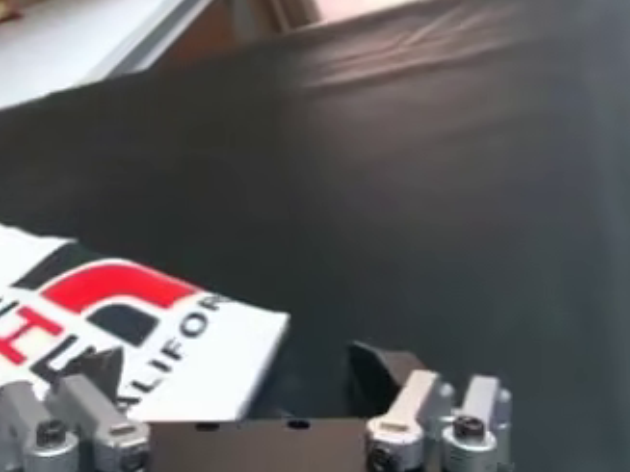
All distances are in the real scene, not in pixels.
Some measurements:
How far apart, point to point, are the spot at (239, 234) and the spot at (550, 16)?
25.6 cm
Depth reading at the spot at (22, 2)?
140.8 cm
What's nearer the camera in this picture, the spot at (607, 51) or the spot at (139, 336)?
the spot at (139, 336)
Please give distance of the spot at (607, 51) from the spot at (93, 245).
33.0 cm
Looking at this photo, what's the depth of the spot at (577, 361)?
23.7 cm
What is the distance between the camera and the spot at (93, 245)?
40.4 cm
